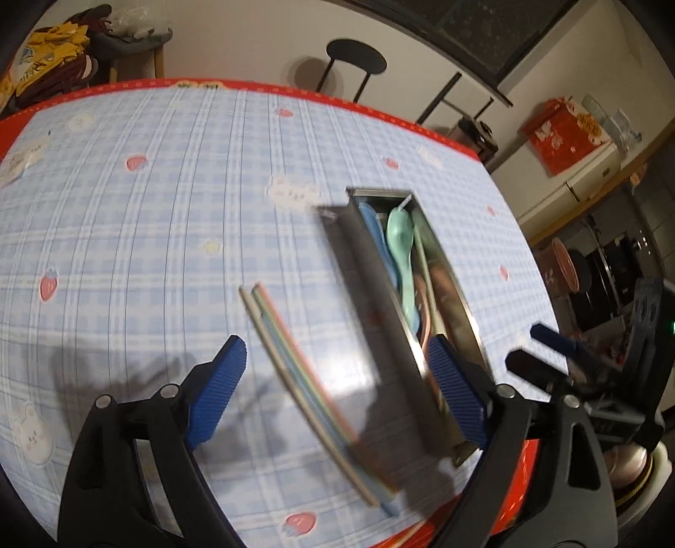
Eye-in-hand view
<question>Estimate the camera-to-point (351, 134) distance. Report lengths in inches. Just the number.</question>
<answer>14.8</answer>
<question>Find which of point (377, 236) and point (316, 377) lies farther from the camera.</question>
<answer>point (377, 236)</answer>
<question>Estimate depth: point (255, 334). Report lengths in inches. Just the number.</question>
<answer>7.6</answer>
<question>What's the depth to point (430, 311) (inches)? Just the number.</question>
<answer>9.8</answer>
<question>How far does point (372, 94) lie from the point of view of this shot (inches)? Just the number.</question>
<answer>43.6</answer>
